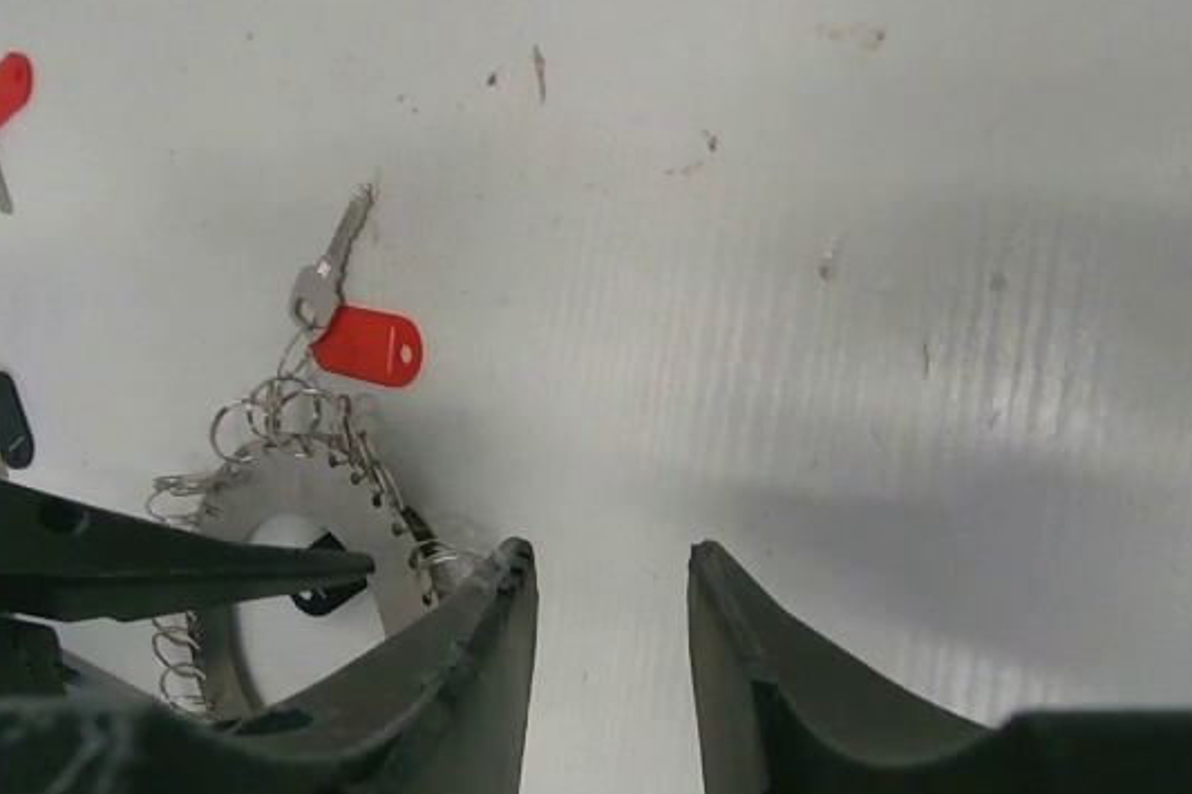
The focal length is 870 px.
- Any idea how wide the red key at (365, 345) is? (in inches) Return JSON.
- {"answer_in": 0.9}
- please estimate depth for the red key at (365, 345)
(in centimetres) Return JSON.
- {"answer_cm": 27.3}
